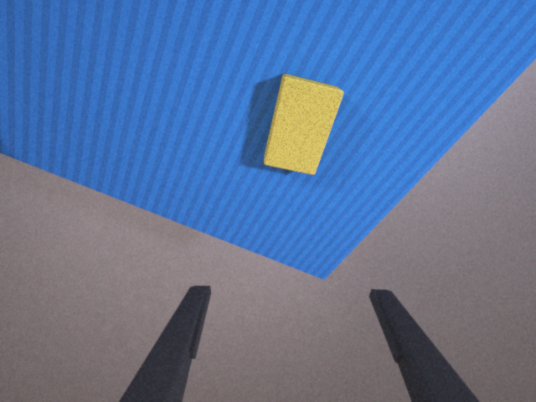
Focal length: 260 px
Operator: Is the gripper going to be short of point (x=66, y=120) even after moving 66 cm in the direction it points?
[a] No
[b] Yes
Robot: [a] No
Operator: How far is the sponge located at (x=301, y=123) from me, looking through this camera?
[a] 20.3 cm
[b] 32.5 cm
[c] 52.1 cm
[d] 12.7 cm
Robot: [b] 32.5 cm
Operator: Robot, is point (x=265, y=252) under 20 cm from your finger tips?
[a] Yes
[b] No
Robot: [b] No
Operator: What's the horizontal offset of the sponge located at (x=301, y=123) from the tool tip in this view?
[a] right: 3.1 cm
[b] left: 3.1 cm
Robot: [a] right: 3.1 cm
